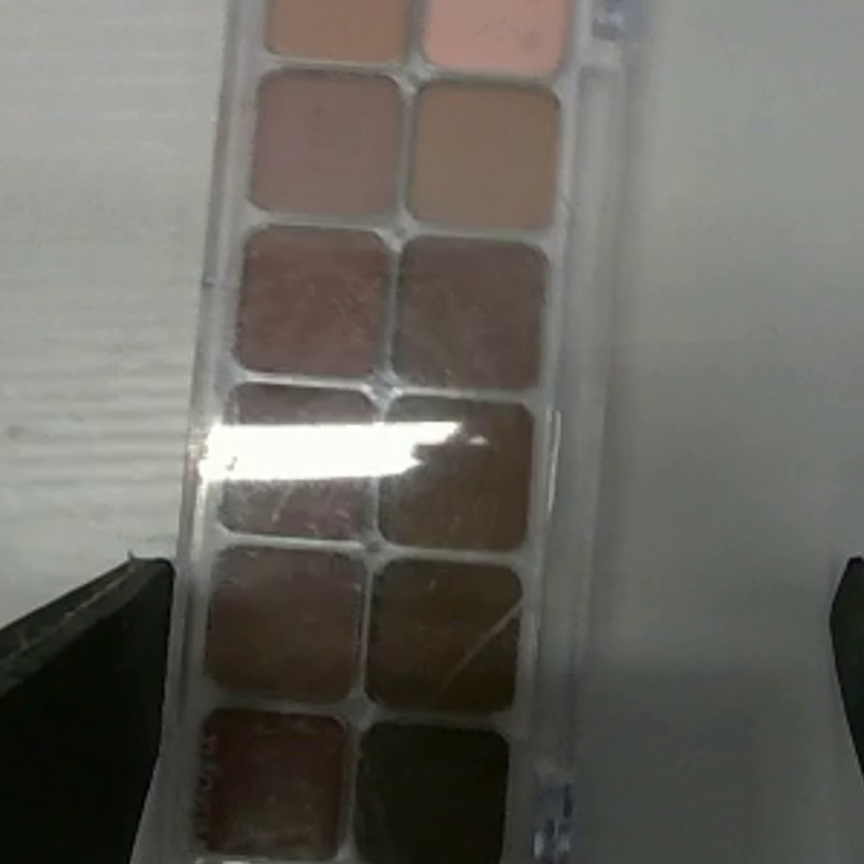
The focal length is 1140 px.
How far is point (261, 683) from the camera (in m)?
0.146
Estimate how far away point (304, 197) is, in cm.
14.9
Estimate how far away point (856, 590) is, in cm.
14.0
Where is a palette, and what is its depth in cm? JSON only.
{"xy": [379, 642], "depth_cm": 14.6}
